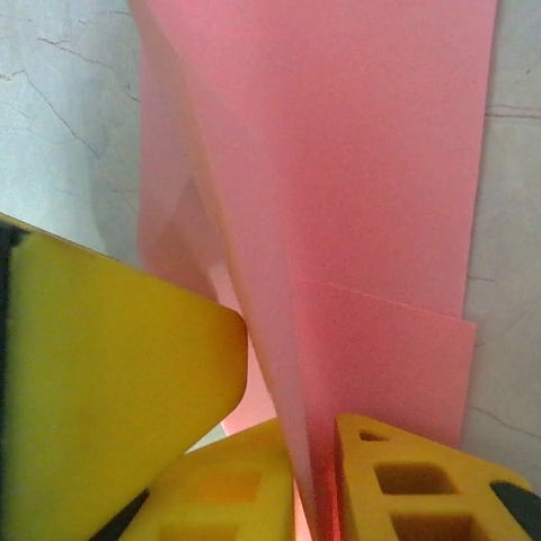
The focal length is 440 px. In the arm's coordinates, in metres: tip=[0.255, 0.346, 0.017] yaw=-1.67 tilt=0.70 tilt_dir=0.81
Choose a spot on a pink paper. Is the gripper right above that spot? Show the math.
Pink paper: pixel (310, 158)
Spot straight below the gripper: (316, 439)
Offset right in the image: about -0.002 m
Offset up in the image: about 0.058 m
Image right, in the arm's axes = (cos(yaw), sin(yaw)) = (cos(-1.67), sin(-1.67)) = (-0.099, -0.995)
Image up, in the arm's axes = (-sin(yaw), cos(yaw)) = (0.995, -0.099)
Move = offset right * image right + offset up * image up = -0.002 * (-0.099, -0.995) + 0.058 * (0.995, -0.099) = (0.058, -0.004) m
Goal = tip + move = (0.255, 0.346) + (0.058, -0.004) = (0.313, 0.342) m
Length of the move = sqrt(0.058^2 + (-0.004)^2) = 0.058 m
Lined up (within 0.02 m)? 0.058 >= 0.02, so no
